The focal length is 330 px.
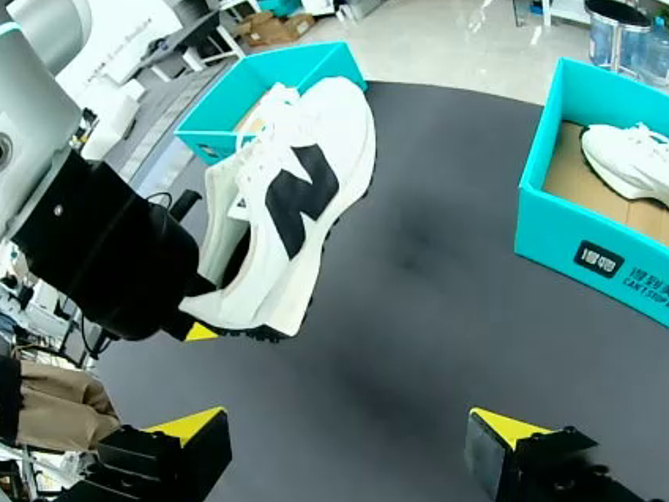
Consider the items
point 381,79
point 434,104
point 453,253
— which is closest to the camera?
point 453,253

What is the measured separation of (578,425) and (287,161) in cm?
42.4

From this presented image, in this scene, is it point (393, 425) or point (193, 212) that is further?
point (193, 212)

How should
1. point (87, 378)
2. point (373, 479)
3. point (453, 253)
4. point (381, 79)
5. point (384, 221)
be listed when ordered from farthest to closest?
point (381, 79), point (87, 378), point (384, 221), point (453, 253), point (373, 479)

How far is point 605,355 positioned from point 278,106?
0.457m

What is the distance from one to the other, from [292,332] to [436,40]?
2.559 meters

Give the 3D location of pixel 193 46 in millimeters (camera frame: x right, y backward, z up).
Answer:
(-1434, -2700, 2126)

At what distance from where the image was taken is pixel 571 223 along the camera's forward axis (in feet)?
0.913

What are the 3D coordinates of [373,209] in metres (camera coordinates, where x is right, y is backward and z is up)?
(0.062, -0.536, 0.069)

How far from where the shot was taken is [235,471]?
419 millimetres

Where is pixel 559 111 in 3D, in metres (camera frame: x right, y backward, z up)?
(0.359, -0.419, 0.244)

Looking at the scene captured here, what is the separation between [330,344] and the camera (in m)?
0.457

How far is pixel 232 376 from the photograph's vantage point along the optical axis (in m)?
0.503

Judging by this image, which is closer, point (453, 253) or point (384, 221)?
point (453, 253)

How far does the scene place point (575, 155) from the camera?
1.374ft

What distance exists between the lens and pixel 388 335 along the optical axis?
427 mm

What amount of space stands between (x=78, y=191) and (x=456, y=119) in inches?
23.44

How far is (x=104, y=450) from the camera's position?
0.210ft

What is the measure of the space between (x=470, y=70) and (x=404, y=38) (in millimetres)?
783

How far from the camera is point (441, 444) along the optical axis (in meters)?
0.332

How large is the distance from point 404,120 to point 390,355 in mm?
444

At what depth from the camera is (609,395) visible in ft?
0.871

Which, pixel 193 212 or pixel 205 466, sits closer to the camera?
pixel 205 466
